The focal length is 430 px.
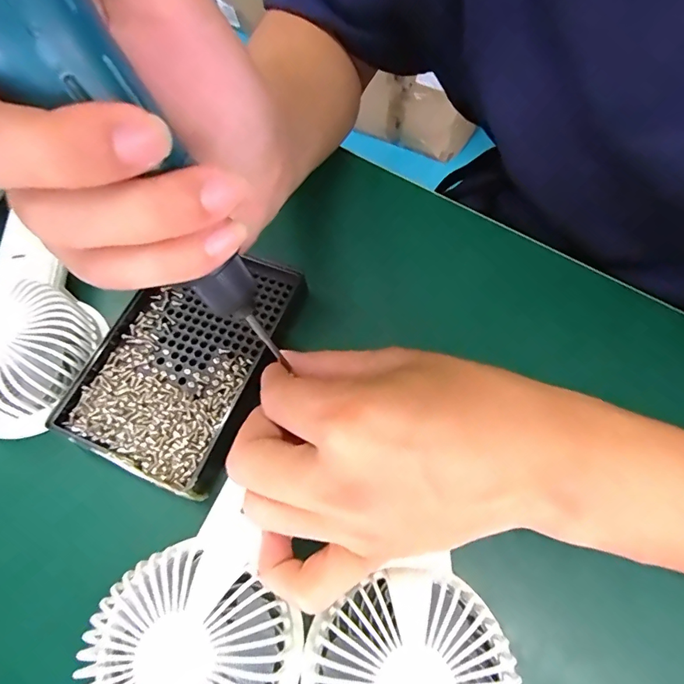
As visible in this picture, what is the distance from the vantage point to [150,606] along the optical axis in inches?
6.92

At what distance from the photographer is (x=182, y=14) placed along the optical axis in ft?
0.391

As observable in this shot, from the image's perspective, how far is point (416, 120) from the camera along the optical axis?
119.0 cm

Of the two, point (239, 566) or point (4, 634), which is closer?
point (239, 566)

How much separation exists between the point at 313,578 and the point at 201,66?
18.0cm

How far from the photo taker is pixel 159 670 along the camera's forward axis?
0.163 m

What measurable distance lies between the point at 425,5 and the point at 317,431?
0.868 ft

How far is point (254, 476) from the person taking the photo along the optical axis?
163mm

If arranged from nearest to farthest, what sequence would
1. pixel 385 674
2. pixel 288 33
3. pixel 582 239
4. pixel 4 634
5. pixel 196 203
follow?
pixel 196 203 < pixel 385 674 < pixel 4 634 < pixel 288 33 < pixel 582 239

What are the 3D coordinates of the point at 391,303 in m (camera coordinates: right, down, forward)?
(0.035, -0.028, 0.313)

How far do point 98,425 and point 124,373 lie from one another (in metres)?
0.032

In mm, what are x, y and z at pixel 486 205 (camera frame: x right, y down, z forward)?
(125, -118, 376)

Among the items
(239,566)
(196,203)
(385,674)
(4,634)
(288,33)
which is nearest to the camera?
(196,203)

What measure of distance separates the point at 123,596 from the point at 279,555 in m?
0.067

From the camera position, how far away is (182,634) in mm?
169

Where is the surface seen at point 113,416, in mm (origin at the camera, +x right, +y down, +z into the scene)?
(-122, 40, 232)

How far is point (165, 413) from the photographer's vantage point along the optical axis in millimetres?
232

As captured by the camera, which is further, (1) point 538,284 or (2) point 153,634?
(1) point 538,284

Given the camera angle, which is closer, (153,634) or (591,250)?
(153,634)

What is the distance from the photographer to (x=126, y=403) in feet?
0.773

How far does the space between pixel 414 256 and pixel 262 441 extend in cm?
19.5

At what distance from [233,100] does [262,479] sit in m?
0.130

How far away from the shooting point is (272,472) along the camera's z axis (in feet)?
0.525
